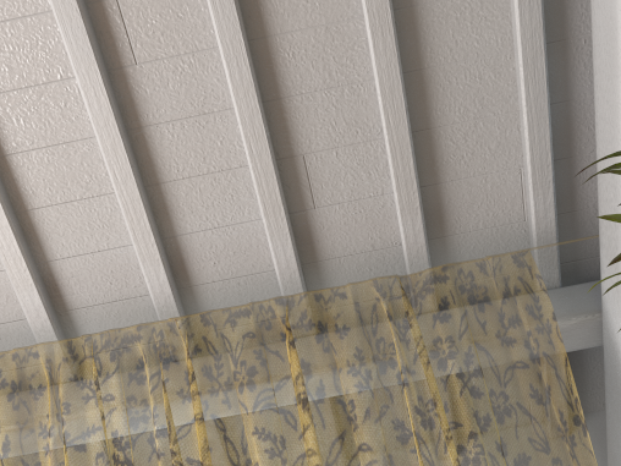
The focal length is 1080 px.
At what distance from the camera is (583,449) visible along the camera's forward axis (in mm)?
9879

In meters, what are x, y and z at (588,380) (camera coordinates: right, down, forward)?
(1.04, 0.55, 4.03)

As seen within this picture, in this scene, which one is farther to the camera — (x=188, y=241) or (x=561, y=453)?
(x=561, y=453)

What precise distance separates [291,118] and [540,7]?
2.63ft

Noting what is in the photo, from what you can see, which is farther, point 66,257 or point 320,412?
point 320,412

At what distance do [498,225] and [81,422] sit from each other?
9.01 m

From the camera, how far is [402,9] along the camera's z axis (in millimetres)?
3195

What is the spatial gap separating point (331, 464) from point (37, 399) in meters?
3.46

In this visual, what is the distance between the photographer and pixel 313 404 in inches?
442

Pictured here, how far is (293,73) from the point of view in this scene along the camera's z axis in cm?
328

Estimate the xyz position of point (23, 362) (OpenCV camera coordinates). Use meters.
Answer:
(-3.28, 1.48, 12.29)

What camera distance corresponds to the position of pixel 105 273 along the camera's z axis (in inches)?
142

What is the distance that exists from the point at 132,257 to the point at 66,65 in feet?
2.29

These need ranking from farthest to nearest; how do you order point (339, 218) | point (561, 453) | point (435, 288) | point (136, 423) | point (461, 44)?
point (136, 423)
point (435, 288)
point (561, 453)
point (339, 218)
point (461, 44)

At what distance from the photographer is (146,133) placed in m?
3.35

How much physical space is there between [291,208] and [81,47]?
853mm

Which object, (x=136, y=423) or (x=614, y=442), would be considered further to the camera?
(x=136, y=423)

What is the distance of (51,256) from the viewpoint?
140 inches

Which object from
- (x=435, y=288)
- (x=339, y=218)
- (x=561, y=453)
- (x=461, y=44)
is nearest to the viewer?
(x=461, y=44)

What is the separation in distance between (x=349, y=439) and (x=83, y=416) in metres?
2.99

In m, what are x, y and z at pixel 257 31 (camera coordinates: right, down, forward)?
(-0.16, -0.59, 3.20)

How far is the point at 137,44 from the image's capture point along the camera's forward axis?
320 centimetres

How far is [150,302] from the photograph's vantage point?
3696 mm
